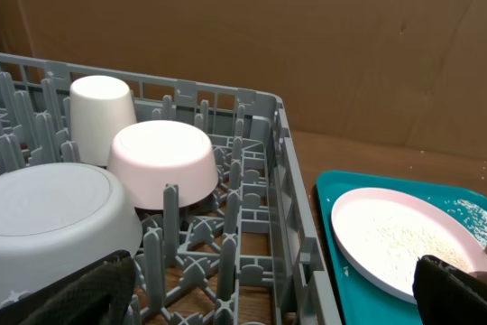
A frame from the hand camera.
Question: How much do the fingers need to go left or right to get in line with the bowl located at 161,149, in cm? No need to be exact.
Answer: Something like 11 cm to the left.

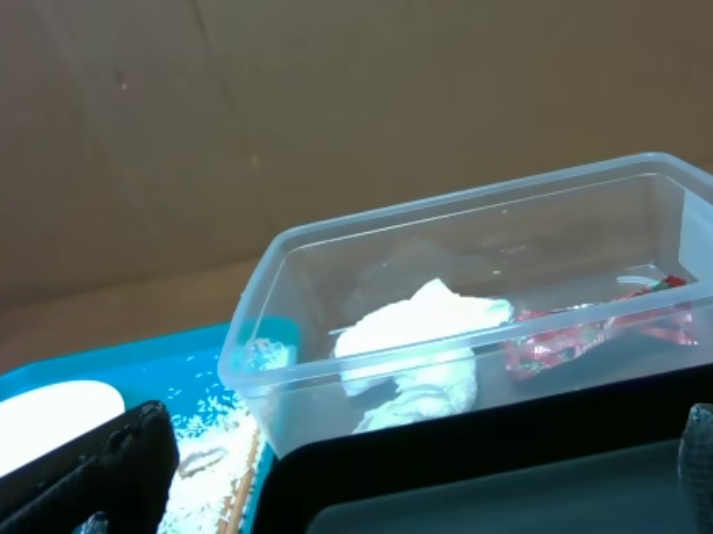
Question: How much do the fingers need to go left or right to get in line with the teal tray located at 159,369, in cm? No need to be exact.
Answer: Something like 23 cm to the left.

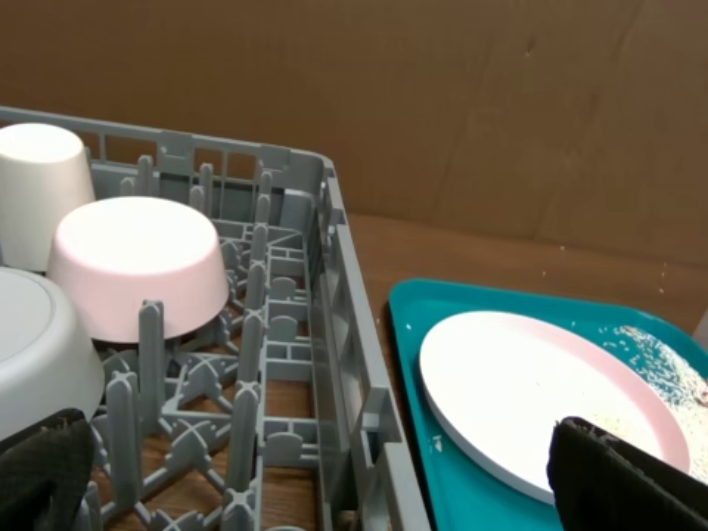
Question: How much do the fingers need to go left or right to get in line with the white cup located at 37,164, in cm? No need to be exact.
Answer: Something like 18 cm to the left.

